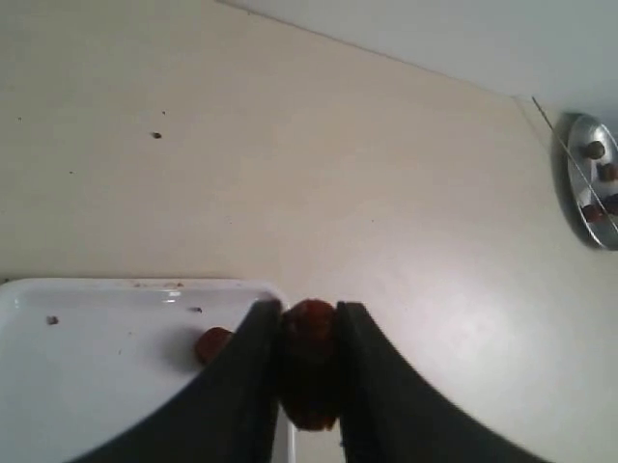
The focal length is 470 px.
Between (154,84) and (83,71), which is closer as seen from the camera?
(83,71)

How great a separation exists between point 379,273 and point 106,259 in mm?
230

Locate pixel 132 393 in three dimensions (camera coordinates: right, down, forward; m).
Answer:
(-0.101, 0.106, 0.277)

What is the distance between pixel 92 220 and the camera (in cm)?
28.0

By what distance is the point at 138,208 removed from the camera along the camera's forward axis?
0.297m

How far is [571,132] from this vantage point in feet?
2.226

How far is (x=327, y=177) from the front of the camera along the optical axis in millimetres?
399

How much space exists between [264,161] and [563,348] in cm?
46.7

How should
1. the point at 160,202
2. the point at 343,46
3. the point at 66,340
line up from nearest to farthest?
the point at 66,340 → the point at 160,202 → the point at 343,46

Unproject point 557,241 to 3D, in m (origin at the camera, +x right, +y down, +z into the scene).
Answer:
(0.327, 0.042, 0.627)

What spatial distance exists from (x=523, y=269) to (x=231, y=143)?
1.305ft

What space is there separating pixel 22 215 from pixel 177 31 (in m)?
0.161

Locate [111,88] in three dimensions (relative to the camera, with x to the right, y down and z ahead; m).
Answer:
(-0.122, -0.076, 0.299)

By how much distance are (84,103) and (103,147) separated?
2.8 cm

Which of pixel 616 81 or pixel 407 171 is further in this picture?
pixel 616 81

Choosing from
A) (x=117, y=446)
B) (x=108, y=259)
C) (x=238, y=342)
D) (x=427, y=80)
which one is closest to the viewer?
(x=117, y=446)

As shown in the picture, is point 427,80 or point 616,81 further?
point 616,81

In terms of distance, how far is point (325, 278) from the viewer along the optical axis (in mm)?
380

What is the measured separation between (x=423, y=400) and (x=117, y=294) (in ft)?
0.787

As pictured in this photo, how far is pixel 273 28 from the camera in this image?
38.9cm

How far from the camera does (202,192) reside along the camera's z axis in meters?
0.326

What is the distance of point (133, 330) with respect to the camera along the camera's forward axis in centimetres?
28.2

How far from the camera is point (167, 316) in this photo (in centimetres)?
29.6
